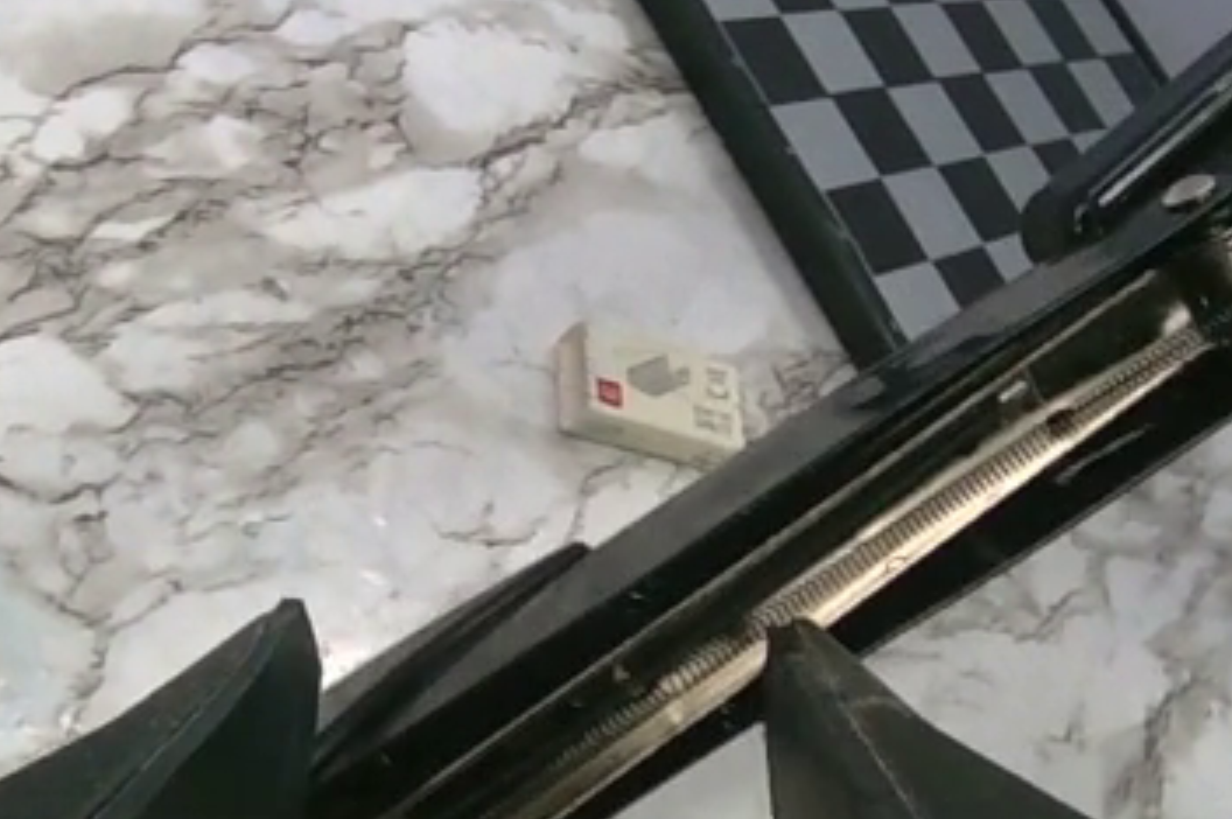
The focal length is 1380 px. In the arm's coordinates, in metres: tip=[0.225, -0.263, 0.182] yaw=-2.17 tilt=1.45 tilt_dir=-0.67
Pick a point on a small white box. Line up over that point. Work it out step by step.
Small white box: pixel (635, 393)
Going straight down, the gripper lands at: (535, 654)
Error right in the picture ≈ 0.110 m
Error up in the picture ≈ 0.166 m
Picture right, in the arm's axes = (cos(yaw), sin(yaw)) = (cos(-2.17), sin(-2.17)) = (-0.564, -0.826)
Picture up, in the arm's axes = (-sin(yaw), cos(yaw)) = (0.826, -0.564)
Move = error right × picture right + error up × picture up = 0.110 × (-0.564, -0.826) + 0.166 × (0.826, -0.564) = (0.075, -0.184) m
New position = tip + move = (0.225, -0.263) + (0.075, -0.184) = (0.300, -0.447) m
Length of the move = √(0.075² + (-0.184)²) = 0.199 m
Lined up to begin with (within 0.02 m)? 0.199 ≥ 0.02, so no
